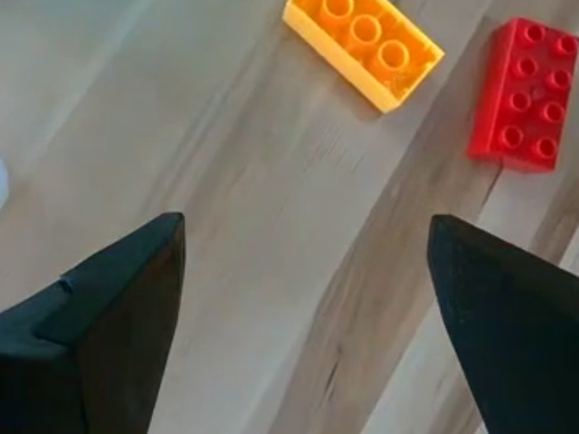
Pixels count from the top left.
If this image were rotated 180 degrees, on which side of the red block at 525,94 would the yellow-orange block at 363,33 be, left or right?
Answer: right
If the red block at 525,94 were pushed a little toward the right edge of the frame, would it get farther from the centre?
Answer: yes
